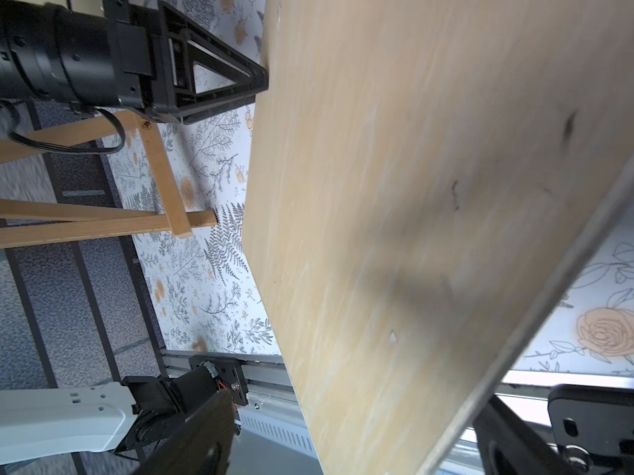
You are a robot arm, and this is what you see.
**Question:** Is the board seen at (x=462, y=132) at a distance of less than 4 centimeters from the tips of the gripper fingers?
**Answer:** No.

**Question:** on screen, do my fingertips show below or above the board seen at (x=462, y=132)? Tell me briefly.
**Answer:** In the 2D image, the fingertips are below the board seen at (x=462, y=132).

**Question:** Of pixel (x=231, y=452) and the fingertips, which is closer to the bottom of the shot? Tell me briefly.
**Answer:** Pixel (x=231, y=452) is nearer the bottom of the shot than the fingertips.

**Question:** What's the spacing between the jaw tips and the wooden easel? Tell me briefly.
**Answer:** 39.4 centimeters from the fingertips.

